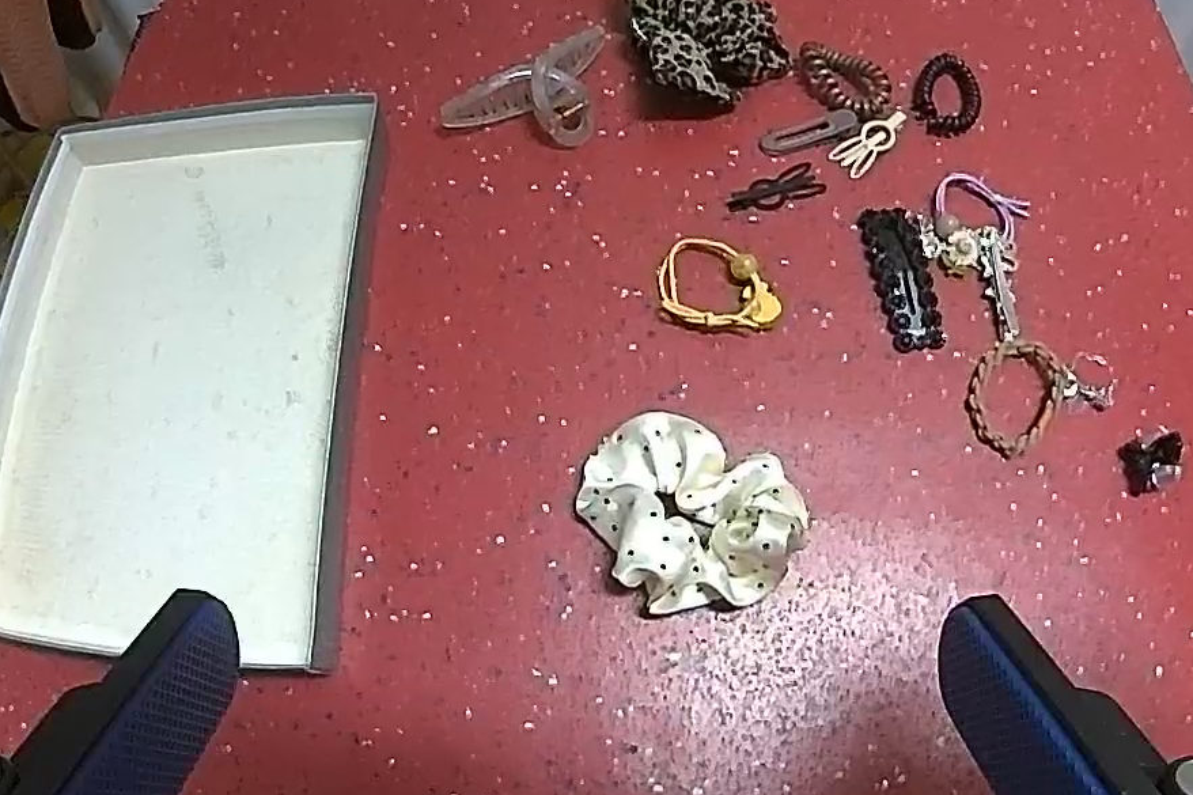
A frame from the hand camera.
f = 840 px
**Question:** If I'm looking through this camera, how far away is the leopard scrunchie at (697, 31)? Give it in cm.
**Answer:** 43.7

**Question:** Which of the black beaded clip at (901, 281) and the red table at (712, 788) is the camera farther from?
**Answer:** black beaded clip

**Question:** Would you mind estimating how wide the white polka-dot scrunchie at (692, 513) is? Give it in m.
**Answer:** 0.095

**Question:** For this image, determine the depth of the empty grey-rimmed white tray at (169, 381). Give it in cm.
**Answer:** 38.5

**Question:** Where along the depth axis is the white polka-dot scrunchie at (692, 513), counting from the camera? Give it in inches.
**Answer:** 13.4

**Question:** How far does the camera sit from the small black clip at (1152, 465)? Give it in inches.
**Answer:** 13.4

